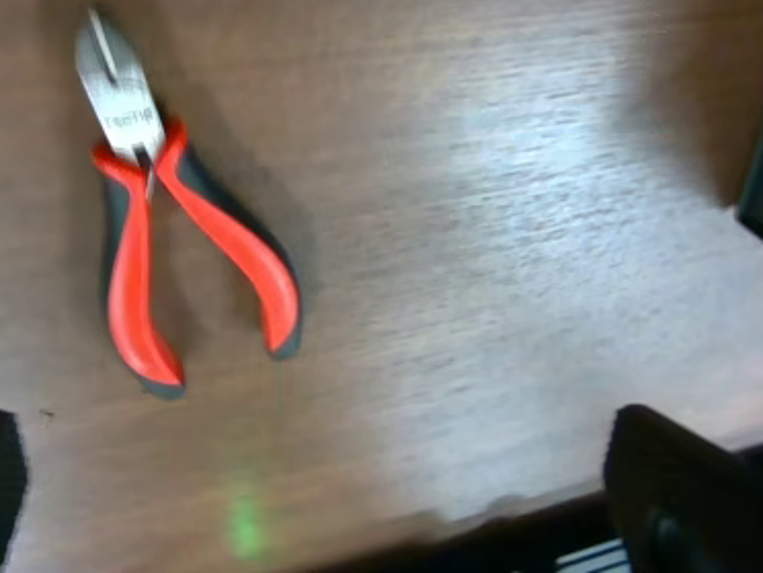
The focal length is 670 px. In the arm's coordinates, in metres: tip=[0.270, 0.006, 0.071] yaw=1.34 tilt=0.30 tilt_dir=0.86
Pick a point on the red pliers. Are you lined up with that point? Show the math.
Red pliers: pixel (146, 155)
Where the gripper would land: (224, 154)
Error right in the picture ≈ -0.019 m
Error up in the picture ≈ 0.008 m
Picture right, in the arm's axes = (cos(yaw), sin(yaw)) = (cos(1.34), sin(1.34)) = (0.229, 0.973)
Picture up, in the arm's axes = (-sin(yaw), cos(yaw)) = (-0.973, 0.229)
Move = error right × picture right + error up × picture up = -0.019 × (0.229, 0.973) + 0.008 × (-0.973, 0.229) = (-0.012, -0.017) m
Target = tip + move = (0.270, 0.006) + (-0.012, -0.017) = (0.258, -0.011) m
Distance to move = √((-0.012)² + (-0.017)²) = 0.021 m
Lined up (within 0.02 m)? 0.021 ≥ 0.02, so no
